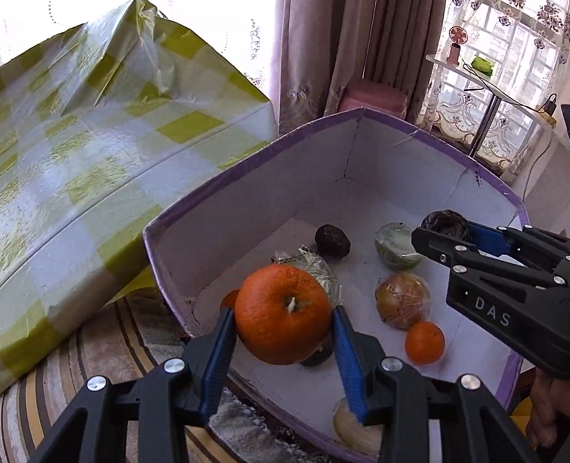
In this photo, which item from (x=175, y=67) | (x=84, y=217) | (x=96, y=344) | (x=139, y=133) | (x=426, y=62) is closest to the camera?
(x=96, y=344)

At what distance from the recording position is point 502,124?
1.171 metres

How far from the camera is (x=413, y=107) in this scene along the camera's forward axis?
1.282 metres

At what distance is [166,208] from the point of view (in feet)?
0.549

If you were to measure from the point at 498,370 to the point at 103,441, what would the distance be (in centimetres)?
34.0

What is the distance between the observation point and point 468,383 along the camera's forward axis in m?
0.059

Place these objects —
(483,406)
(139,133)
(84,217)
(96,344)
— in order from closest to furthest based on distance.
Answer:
(483,406) → (96,344) → (84,217) → (139,133)

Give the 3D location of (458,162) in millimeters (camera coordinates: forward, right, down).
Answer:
(277, 213, -88)

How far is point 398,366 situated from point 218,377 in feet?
0.192

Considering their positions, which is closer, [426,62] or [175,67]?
[175,67]

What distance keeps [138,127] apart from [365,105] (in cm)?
99.9

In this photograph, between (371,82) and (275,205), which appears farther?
(371,82)

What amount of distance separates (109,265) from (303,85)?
3.456 ft

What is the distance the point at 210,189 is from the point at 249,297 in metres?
0.111

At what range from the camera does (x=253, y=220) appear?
10.51 inches

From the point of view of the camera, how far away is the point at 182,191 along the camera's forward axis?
0.192 m

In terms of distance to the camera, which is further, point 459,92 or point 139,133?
point 459,92

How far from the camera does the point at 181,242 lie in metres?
0.193

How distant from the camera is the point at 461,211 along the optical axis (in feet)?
0.992

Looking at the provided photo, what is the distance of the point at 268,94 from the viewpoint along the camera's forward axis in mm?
1065

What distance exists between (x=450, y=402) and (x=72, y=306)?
0.201 meters

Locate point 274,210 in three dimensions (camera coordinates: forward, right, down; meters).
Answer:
(0.290, -0.011, -0.023)

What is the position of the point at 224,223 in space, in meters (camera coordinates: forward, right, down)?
(0.229, -0.051, -0.007)
